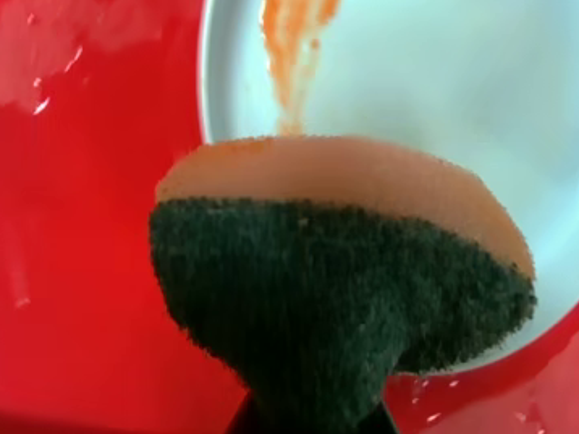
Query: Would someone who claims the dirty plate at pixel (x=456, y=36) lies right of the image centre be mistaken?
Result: no
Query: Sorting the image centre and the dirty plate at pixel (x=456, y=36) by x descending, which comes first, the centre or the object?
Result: the object
